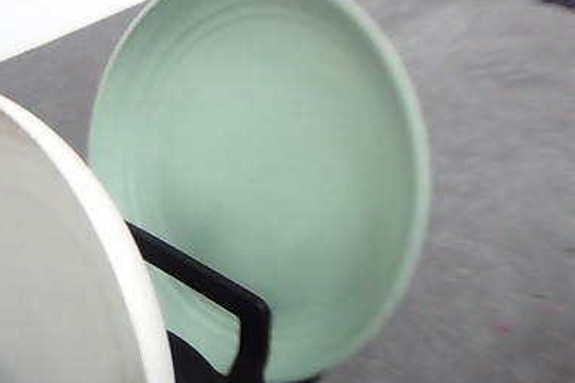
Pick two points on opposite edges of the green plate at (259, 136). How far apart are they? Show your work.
Actual size: about 18.5 cm
Edge pixels: (149, 5), (401, 294)
Size in pixels = sqrt((401 - 149)^2 + (294 - 5)^2) = 383 px
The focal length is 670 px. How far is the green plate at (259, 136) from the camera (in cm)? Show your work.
Depth = focal length * actual size / size in pixels = 670 * 18.5 / 383 = 32.4 cm
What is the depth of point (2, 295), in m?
0.279
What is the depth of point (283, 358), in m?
0.332
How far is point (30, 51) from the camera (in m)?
0.705
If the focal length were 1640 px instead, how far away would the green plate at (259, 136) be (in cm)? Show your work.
Depth = focal length * actual size / size in pixels = 1640 * 18.5 / 383 = 79.2 cm
